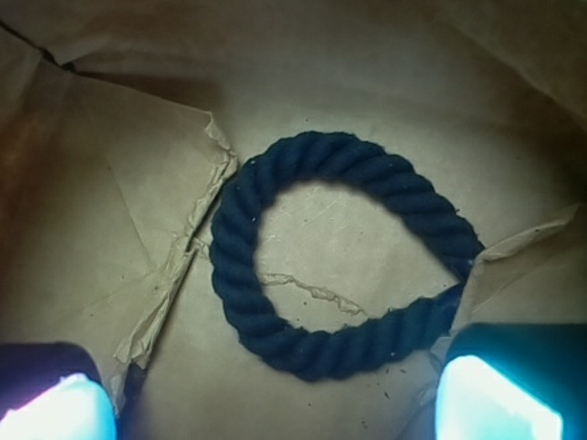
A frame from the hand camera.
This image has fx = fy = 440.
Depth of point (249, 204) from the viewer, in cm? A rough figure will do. 16 centimeters
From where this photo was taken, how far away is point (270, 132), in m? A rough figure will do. 0.18 meters
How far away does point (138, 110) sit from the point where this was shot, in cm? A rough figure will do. 18 centimeters
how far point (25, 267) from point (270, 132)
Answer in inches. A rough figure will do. 5 inches
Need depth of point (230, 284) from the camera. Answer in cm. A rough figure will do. 16 centimeters
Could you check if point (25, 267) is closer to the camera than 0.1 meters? no
